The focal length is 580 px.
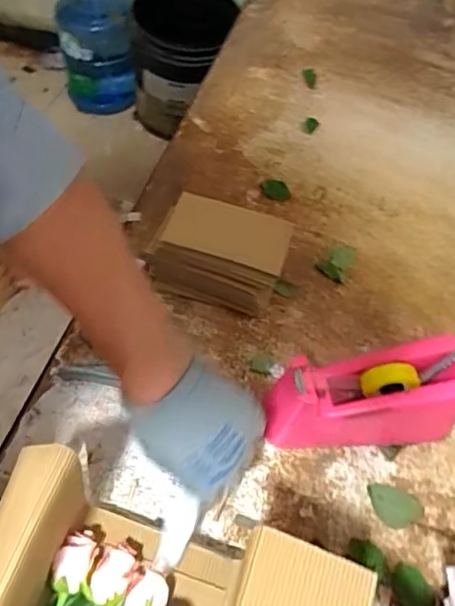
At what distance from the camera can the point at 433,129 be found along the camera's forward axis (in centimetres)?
90.5

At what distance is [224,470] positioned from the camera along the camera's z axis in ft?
1.477

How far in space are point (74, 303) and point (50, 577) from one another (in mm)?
227

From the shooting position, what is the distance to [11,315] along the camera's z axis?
141.6 centimetres

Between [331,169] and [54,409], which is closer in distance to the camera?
[54,409]

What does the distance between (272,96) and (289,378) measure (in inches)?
20.43

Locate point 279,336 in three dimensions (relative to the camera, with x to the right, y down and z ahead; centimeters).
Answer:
(6.0, 3.8, 68.7)

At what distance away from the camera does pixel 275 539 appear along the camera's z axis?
411 millimetres

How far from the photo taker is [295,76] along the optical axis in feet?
3.030

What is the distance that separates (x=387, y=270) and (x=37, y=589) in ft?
1.719

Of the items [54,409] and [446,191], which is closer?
[54,409]

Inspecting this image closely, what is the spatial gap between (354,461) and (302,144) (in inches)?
18.06

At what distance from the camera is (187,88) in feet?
5.159

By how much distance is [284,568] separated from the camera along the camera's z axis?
15.98 inches

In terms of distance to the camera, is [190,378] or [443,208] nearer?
[190,378]

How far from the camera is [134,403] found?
1.460ft

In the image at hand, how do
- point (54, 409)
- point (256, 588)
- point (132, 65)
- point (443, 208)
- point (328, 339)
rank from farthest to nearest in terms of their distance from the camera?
1. point (132, 65)
2. point (443, 208)
3. point (328, 339)
4. point (54, 409)
5. point (256, 588)

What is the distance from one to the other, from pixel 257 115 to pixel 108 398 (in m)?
0.490

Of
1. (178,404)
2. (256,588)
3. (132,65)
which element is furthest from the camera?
(132,65)

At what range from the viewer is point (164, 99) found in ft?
5.458

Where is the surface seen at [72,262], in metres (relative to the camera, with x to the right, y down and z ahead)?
(-0.114, -0.030, 0.421)

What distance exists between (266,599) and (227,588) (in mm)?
131

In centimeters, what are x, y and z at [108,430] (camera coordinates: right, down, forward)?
(-12.4, 13.2, 60.7)
